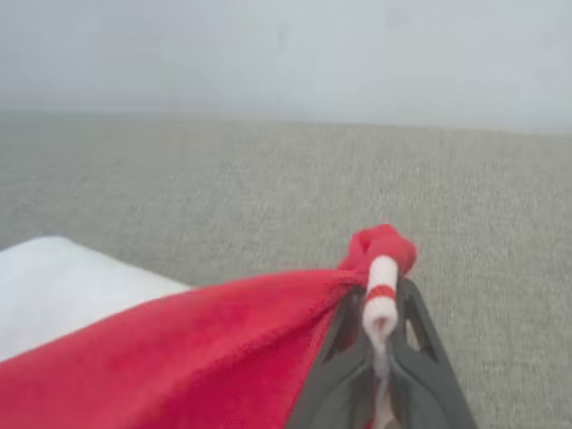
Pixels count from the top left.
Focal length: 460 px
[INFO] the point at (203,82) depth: 46.2 cm
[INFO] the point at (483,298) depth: 16.5 cm
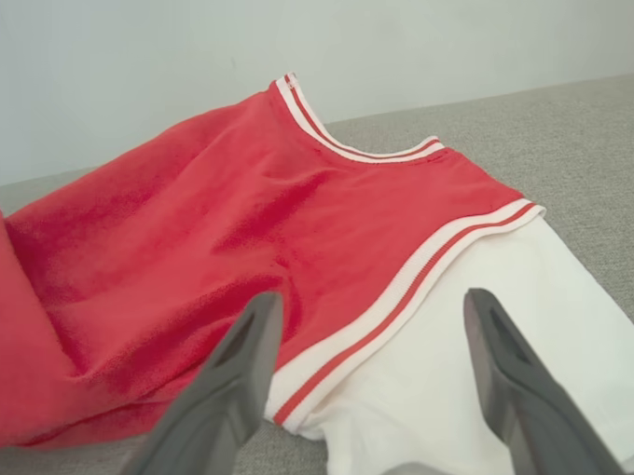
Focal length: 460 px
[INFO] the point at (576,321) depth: 15.6 cm
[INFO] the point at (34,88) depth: 60.9 cm
